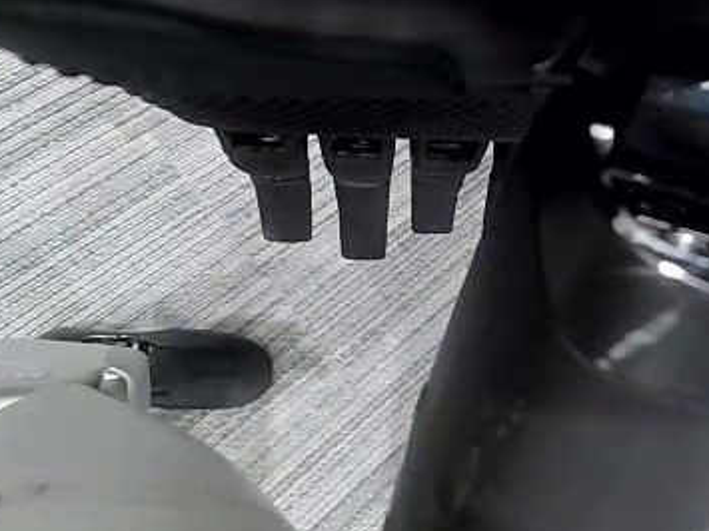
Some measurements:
Prompt: Guess how far the surface at (204,188) is from the lens. Give it in inches. A rough figure will do. Just the number.
Response: 24

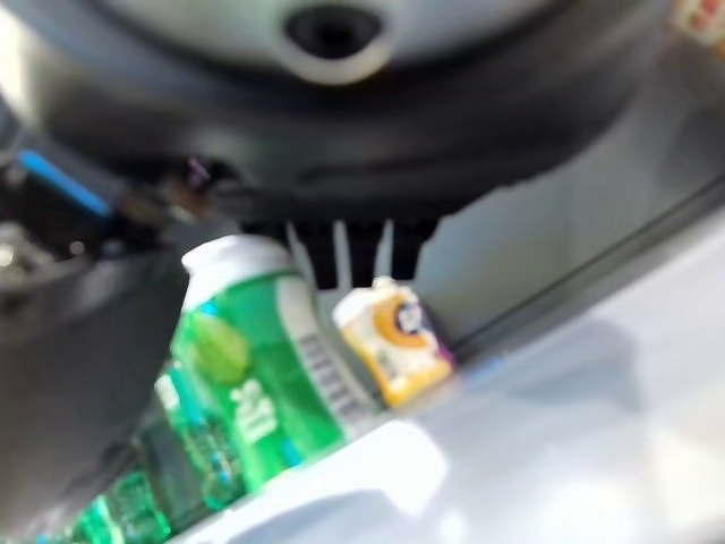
Prompt: Guess how far the surface at (83,436) is from the lens. Give it in inches. A rough figure will do. Just the number.
Response: 3

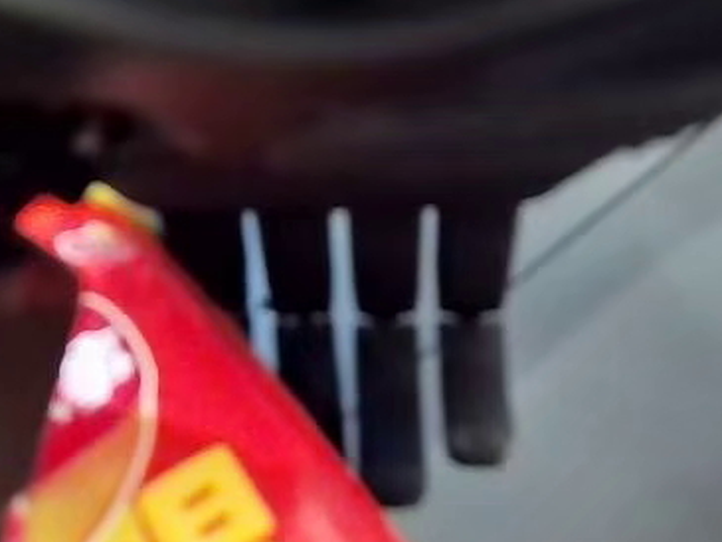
Prompt: Guess how far the surface at (366,220) is from the lens. Give it in inches. A rough figure will do. Just the number.
Response: 4

